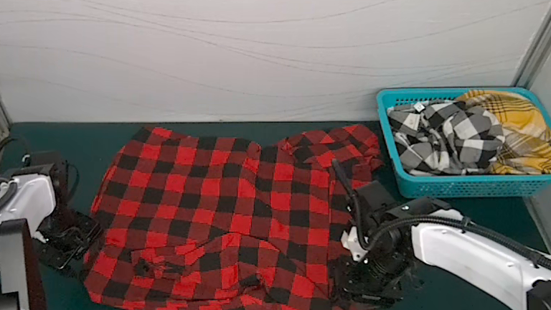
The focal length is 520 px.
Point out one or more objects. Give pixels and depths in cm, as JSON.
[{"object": "teal plastic basket", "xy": [422, 185], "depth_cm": 105.6}, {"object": "black white plaid shirt", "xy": [430, 137], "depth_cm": 112.6}]
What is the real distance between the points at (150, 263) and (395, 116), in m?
0.622
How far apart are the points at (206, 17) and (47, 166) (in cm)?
48.5
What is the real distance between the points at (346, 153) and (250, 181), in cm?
22.8
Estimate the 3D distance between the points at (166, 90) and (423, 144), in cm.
57.7
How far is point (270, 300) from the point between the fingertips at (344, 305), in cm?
12.8
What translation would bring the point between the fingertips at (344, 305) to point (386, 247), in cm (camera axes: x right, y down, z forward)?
1.2, -12.9, -20.3
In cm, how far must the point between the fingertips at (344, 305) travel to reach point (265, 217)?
24.3
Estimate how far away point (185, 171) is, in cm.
113.8
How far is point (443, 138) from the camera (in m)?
1.108
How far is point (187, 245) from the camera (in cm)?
102.3
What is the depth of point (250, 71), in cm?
115.6
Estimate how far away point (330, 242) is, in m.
1.042
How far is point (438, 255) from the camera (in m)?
0.631
